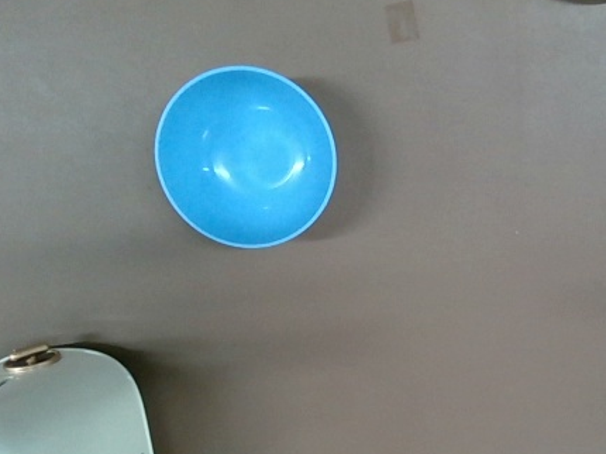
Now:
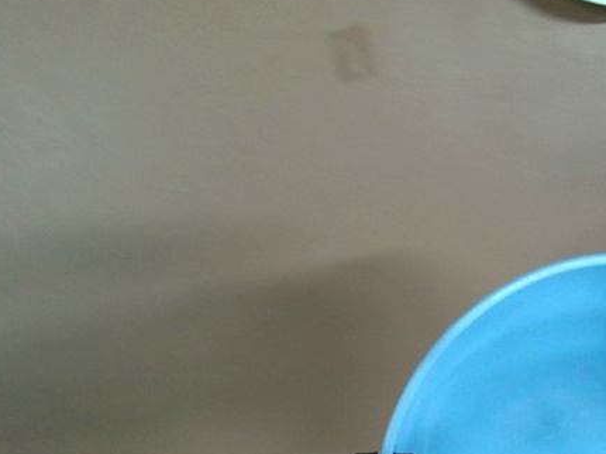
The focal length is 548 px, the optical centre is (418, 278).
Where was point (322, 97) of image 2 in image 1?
[377, 54]
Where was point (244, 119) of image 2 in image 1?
[320, 67]
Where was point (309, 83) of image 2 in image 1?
[369, 43]
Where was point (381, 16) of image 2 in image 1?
out of view
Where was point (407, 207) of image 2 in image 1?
[437, 140]
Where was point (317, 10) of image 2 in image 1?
out of view
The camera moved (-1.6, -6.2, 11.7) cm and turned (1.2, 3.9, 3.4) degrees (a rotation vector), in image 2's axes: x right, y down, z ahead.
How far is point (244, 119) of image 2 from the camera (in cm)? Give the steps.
In image 1: (320, 67)
Lens distortion: small
Without the rotation = (320, 67) rotated by (-1.2, -3.9, -3.4) degrees = (270, 84)
Parallax in y = 84 - 119 = -35 px
Pixels from centre = 84 - 278 = -194 px
Depth = (focal length * move down - pixels from centre * move ahead) / parallax = (548 * (-6.2) - (-194) * 11.7) / (-35) = (-3397.6 - (-2269.8)) / (-35) = -1127.8 / (-35) = 32.2 cm
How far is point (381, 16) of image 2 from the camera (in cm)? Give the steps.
In image 1: out of view, so can't triangulate
Depth by eye: about 32.3 cm
